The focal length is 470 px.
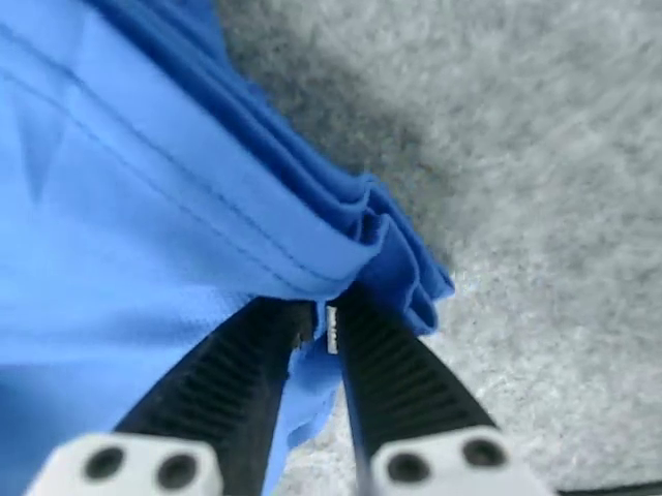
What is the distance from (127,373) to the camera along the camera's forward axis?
14.6 cm

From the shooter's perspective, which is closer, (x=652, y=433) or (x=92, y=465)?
(x=92, y=465)

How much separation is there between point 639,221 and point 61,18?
12.5 centimetres

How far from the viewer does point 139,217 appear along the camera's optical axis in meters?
0.11

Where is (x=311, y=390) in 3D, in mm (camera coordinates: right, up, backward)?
(-4, -43, -137)

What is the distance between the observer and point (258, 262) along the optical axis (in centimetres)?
11.2

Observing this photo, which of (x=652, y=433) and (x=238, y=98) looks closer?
(x=238, y=98)

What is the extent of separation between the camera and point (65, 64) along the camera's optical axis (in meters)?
0.09

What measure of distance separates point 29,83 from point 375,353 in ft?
0.30

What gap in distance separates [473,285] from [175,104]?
3.20 inches

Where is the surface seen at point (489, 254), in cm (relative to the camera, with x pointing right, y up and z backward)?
(4.0, -0.3, -11.4)

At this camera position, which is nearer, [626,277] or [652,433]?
[626,277]

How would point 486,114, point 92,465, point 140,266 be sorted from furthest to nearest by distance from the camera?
point 140,266
point 486,114
point 92,465

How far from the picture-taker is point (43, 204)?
111mm

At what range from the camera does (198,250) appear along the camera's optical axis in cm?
11.2

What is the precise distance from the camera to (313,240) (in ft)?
0.35

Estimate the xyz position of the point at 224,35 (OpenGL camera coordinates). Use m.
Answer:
(-0.019, 0.040, -0.091)

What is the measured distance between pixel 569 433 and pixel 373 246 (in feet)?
0.31

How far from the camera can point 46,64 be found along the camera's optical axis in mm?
89

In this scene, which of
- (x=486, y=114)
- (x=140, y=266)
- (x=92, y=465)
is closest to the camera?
(x=92, y=465)

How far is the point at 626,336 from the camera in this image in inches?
4.88

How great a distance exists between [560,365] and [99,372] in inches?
5.43

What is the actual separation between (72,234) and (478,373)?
114mm
